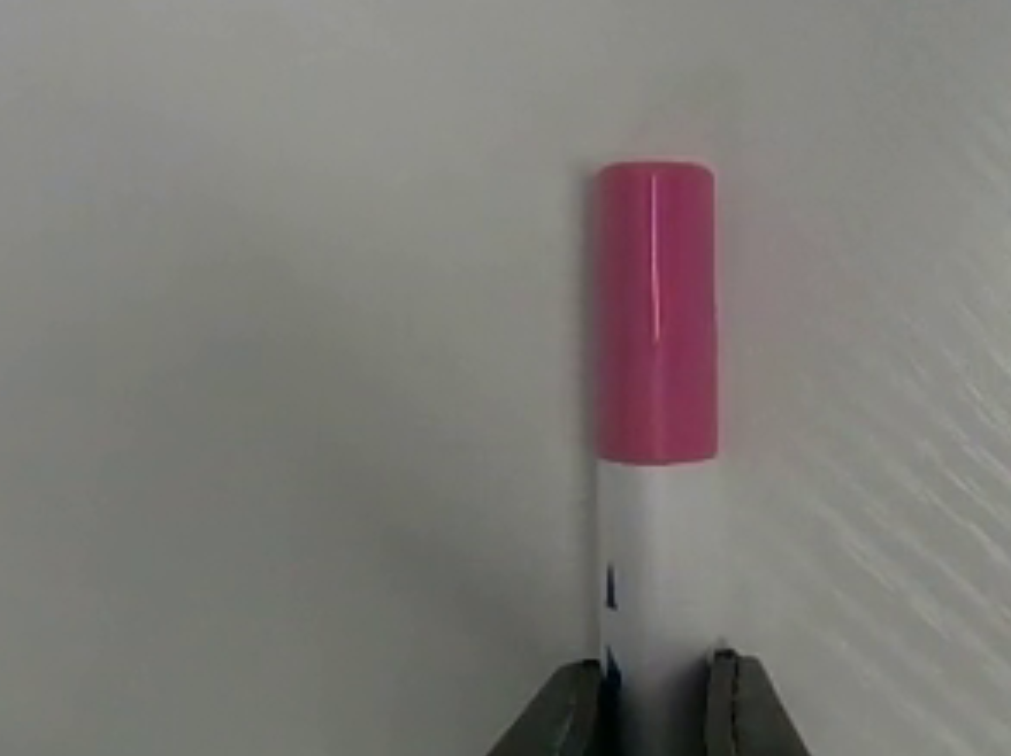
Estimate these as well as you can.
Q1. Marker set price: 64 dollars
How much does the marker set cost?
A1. The marker set costs 64 dollars.

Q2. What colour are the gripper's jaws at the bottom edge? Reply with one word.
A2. Black

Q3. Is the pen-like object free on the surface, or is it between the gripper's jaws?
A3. Between the gripper's jaws

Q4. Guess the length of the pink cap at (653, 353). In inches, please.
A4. 1.2 inches

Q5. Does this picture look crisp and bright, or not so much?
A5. It looks rather dim and a bit soft, with muted, greyish light.

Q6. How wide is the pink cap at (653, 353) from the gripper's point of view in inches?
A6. 0.5 inches

